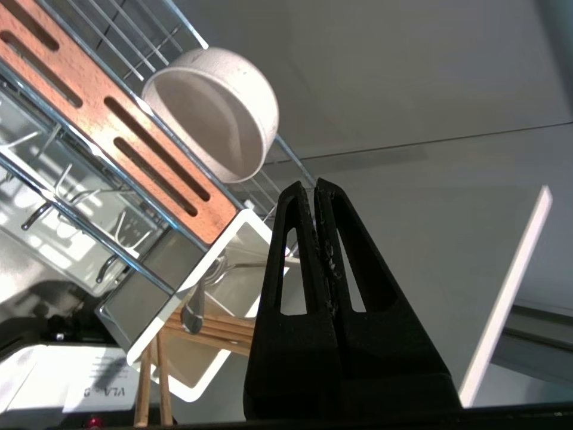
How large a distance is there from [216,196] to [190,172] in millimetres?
30

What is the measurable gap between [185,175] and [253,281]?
0.406ft

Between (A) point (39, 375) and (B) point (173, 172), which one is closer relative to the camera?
(B) point (173, 172)

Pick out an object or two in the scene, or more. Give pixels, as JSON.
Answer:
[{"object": "metal handle", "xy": [195, 305]}]

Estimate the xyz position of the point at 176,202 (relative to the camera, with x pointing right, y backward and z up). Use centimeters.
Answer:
(-8.9, -31.3, 1.0)

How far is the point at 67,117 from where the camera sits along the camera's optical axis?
26.7cm

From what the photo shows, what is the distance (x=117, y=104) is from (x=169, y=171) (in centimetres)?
6.0

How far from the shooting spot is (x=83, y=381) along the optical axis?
1.821 ft

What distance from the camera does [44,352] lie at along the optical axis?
53.1 centimetres

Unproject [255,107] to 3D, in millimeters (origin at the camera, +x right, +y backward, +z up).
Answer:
(-24, -287, 79)

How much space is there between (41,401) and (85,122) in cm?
45.8

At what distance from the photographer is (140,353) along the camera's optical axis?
0.303 meters

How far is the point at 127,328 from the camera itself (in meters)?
0.354

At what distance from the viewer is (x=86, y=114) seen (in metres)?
0.273

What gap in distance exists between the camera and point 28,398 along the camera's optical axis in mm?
524

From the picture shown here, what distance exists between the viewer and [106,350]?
566 mm

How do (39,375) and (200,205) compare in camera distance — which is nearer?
(200,205)
